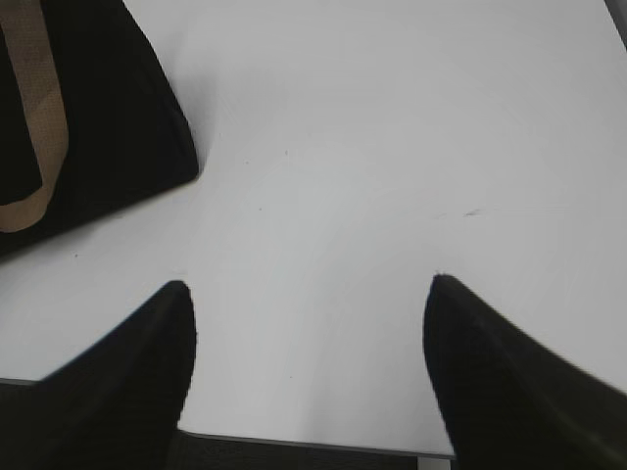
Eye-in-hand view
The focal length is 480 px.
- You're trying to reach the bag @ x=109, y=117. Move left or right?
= left
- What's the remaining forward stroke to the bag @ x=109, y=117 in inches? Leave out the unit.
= 9
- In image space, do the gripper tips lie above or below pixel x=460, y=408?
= above
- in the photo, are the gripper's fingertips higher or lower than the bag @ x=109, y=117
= lower
